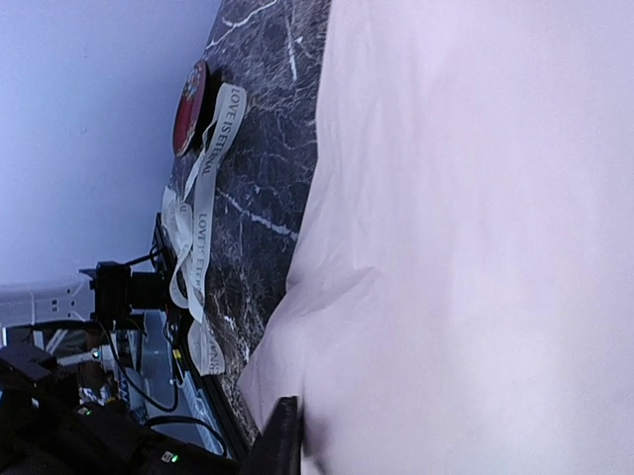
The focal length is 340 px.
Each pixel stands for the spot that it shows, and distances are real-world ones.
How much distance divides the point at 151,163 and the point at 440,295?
0.620 metres

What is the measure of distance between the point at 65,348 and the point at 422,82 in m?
1.409

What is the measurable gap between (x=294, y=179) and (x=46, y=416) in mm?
228

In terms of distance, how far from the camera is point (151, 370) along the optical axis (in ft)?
2.329

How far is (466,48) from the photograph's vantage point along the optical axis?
13.2 centimetres

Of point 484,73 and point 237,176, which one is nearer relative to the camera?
point 484,73

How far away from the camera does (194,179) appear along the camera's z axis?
45.8 centimetres

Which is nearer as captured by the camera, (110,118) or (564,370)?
(564,370)

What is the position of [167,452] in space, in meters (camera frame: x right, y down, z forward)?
(-0.071, 0.109, 0.139)

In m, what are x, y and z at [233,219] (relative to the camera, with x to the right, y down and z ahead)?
(-0.076, -0.019, 0.337)

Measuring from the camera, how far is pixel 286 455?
69mm

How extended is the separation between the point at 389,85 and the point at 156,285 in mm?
463

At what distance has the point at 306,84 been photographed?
0.247 metres

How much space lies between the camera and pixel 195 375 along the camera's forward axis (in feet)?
1.369

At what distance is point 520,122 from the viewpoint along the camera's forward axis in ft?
0.373

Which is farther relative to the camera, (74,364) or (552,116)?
(74,364)

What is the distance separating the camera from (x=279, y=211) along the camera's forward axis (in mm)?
264

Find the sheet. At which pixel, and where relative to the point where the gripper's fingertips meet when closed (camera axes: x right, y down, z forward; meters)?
(475, 246), offset (0.069, -0.048, 0.035)

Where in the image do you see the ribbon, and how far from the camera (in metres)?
(198, 228), 0.394 metres
